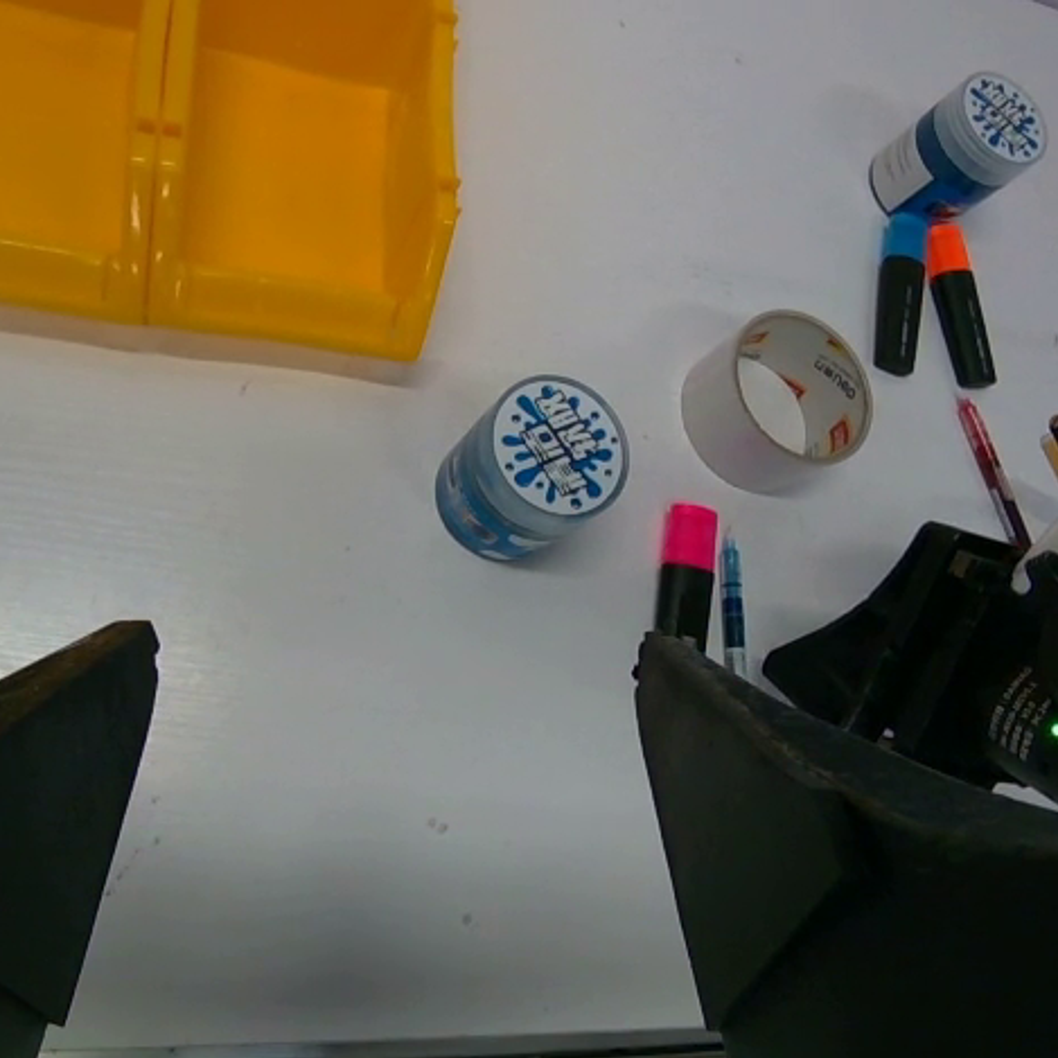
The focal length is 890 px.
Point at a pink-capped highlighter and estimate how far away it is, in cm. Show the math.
Location: (689, 535)
Endpoints: (659, 572), (713, 578)
Size in the image = √((713 − 659)² + (578 − 572)²) = 54 px
Real size ≈ 2.6 cm
Depth = focal length × real size ÷ size in the image = 890 × 2.6 ÷ 54 = 42.9 cm
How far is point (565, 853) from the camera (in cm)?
39.3
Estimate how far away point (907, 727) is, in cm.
34.4
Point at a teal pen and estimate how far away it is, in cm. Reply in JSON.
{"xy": [734, 621], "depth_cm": 44.3}
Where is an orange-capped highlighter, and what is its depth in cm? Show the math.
Location: (950, 269)
Endpoints: (938, 225), (978, 387)
Size in the image = √((978 − 938)² + (387 − 225)²) = 167 px
Real size ≈ 10.7 cm
Depth = focal length × real size ÷ size in the image = 890 × 10.7 ÷ 167 = 57.0 cm
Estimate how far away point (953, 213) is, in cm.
54.3
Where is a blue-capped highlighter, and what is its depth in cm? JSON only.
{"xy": [905, 242], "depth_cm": 53.7}
